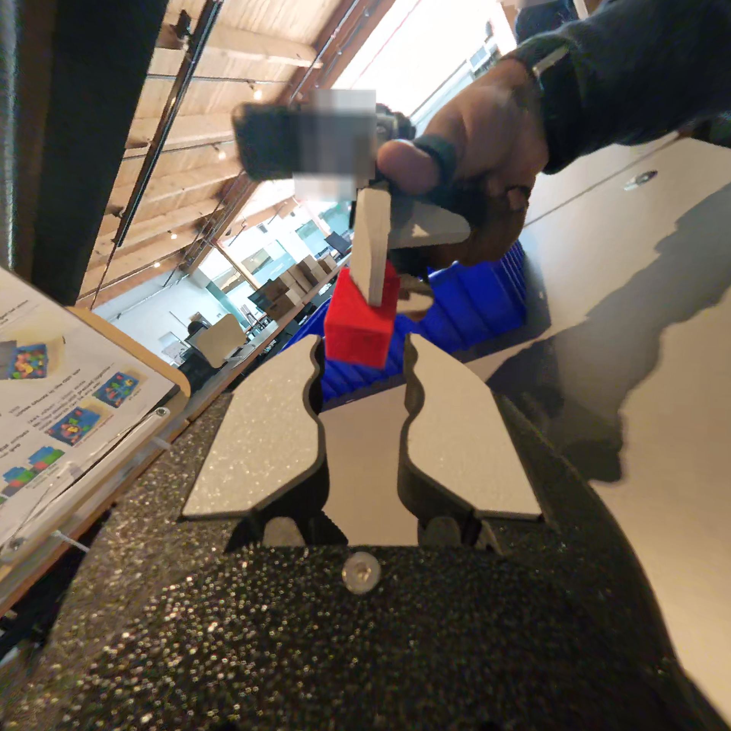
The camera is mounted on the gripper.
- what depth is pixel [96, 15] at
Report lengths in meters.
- 1.70 m
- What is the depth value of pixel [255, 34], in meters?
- 3.80 m
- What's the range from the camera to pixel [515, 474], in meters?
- 0.07 m
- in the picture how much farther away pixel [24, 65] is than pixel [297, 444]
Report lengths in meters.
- 1.74 m
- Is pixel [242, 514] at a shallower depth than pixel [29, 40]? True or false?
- true
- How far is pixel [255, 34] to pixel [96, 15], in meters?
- 3.02 m
